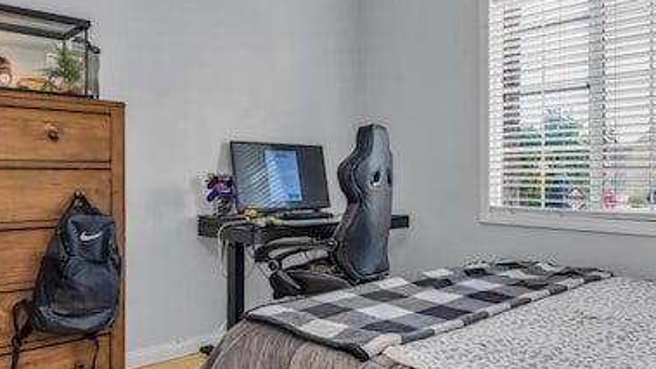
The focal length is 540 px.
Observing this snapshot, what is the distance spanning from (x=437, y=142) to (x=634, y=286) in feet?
4.97

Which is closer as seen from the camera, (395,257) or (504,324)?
(504,324)

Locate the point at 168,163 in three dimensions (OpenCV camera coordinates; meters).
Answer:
(-0.83, -0.11, 2.92)

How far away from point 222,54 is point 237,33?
0.57 feet

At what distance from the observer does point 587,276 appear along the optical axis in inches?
88.2

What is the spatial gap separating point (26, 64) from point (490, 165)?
2.36 m

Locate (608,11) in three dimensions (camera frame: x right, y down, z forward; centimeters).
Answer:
(138, -85, 256)

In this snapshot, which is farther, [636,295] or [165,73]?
[165,73]

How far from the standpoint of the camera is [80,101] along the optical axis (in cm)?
212

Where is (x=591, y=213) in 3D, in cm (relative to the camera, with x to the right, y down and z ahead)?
(131, 15, 262)

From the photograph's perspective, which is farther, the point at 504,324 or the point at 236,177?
the point at 236,177

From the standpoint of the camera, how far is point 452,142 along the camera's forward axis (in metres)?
3.25

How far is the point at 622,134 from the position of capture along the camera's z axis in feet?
8.24

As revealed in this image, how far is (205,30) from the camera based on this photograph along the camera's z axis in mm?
3064

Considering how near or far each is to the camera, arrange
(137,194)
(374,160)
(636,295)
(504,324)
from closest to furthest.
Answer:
(504,324)
(636,295)
(374,160)
(137,194)

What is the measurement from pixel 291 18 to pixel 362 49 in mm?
613

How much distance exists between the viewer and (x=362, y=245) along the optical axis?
7.85ft

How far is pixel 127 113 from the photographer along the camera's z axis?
2.77 m

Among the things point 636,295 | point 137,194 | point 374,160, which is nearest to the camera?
point 636,295

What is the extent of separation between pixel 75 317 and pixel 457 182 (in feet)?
6.98

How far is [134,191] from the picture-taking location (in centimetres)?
281

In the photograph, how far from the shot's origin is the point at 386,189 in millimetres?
2474

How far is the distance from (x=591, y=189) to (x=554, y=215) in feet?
0.76
